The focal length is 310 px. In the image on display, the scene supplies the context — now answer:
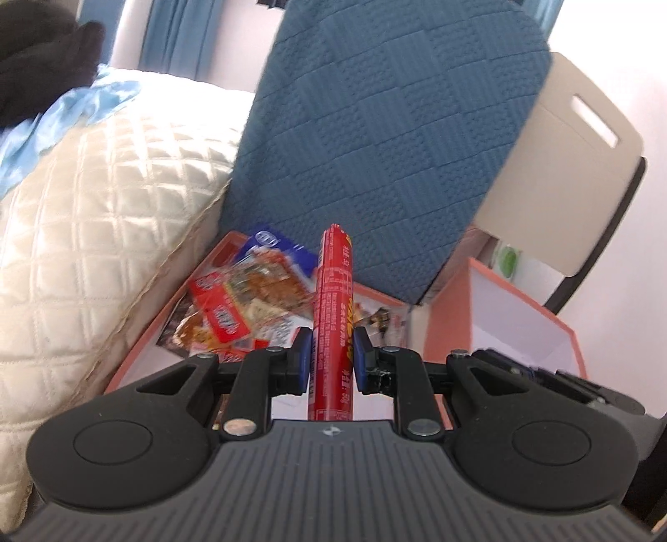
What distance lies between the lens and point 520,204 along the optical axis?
0.434 m

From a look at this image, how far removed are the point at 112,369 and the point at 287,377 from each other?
0.865 feet

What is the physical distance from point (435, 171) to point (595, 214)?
1.154 ft

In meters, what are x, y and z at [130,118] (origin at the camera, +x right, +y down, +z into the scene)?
(-0.338, -0.241, 0.400)

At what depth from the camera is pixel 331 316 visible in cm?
14.4

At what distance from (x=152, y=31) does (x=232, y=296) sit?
233.5 cm

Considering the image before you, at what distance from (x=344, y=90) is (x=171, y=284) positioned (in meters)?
0.321

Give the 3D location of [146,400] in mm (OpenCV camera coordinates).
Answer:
(-46, 34, 62)

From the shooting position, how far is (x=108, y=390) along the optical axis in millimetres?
232

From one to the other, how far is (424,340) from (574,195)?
36.8cm

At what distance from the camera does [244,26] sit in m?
1.585

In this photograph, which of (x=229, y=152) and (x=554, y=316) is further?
(x=554, y=316)

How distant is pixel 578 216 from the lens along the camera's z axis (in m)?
0.425

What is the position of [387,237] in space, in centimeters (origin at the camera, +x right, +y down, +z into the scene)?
(8.1, -3.5, 45.2)

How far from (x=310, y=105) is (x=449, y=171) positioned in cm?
20.1

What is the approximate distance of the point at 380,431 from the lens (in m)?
0.059

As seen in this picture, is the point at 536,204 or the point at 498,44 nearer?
the point at 498,44

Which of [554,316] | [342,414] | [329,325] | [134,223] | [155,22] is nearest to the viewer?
[342,414]

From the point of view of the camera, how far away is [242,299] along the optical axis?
15.05 inches

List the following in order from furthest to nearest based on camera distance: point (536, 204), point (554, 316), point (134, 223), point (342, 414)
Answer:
1. point (554, 316)
2. point (536, 204)
3. point (134, 223)
4. point (342, 414)

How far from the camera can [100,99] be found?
14.15 inches

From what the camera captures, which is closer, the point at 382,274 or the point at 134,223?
the point at 134,223

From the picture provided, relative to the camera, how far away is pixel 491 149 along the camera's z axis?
1.160 feet
